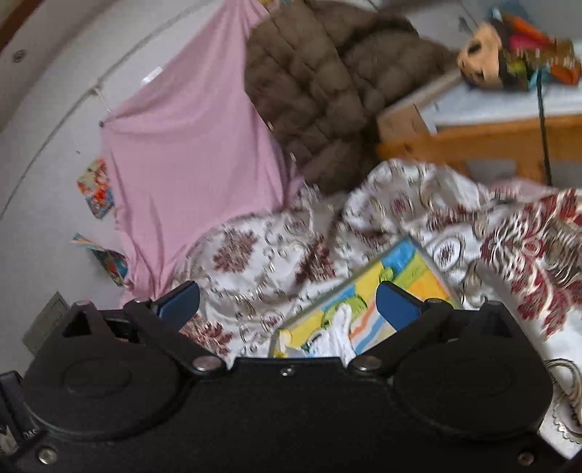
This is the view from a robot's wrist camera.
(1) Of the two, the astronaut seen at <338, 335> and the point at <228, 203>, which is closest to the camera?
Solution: astronaut seen at <338, 335>
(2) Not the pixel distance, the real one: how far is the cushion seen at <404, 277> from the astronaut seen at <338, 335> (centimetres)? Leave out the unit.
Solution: 15.1
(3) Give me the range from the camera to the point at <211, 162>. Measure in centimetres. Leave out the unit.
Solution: 117.5
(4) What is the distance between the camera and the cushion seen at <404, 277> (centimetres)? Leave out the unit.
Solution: 42.8
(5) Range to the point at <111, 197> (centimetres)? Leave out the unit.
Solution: 124.8
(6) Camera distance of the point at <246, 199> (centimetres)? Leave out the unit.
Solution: 119.0
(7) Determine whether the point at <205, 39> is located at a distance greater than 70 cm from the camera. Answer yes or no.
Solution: yes
